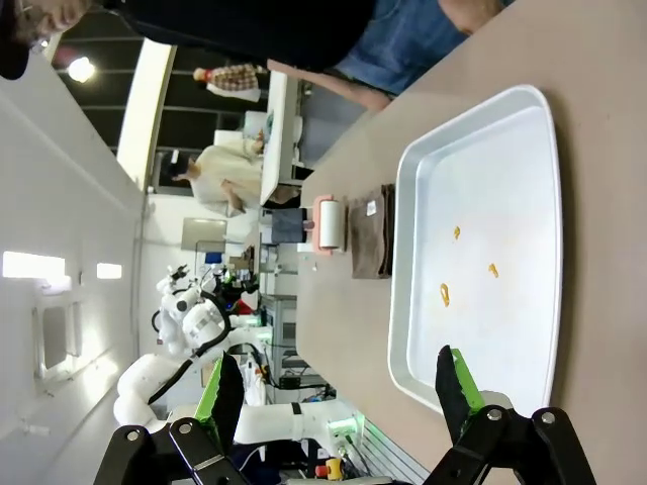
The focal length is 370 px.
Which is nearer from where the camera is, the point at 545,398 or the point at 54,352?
the point at 545,398

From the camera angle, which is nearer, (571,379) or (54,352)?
(571,379)

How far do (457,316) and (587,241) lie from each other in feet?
0.804

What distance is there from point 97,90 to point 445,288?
562.5 cm

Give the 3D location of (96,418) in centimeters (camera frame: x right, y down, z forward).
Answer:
(-261.2, 195.7, 353.5)

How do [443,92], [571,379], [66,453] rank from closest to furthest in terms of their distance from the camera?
[571,379] < [443,92] < [66,453]

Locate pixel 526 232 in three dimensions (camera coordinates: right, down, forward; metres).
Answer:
(0.227, -0.023, 0.354)

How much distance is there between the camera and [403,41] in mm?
612

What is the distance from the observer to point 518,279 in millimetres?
366

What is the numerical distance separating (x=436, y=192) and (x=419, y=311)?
0.192 metres

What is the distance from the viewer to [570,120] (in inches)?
10.76

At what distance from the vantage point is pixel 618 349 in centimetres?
22.1

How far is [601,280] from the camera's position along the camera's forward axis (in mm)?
249

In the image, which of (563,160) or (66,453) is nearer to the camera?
(563,160)

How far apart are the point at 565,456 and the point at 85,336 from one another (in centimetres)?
443.6

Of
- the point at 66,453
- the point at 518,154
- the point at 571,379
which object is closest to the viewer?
the point at 571,379

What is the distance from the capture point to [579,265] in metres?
0.275

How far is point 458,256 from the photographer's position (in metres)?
0.491

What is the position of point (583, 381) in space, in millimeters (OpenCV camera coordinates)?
(242, 115, 257)

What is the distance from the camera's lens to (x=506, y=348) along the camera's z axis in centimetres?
37.8

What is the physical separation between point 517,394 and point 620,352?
0.153 meters

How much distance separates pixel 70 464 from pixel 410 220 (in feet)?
13.340

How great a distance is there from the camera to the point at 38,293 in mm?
2629
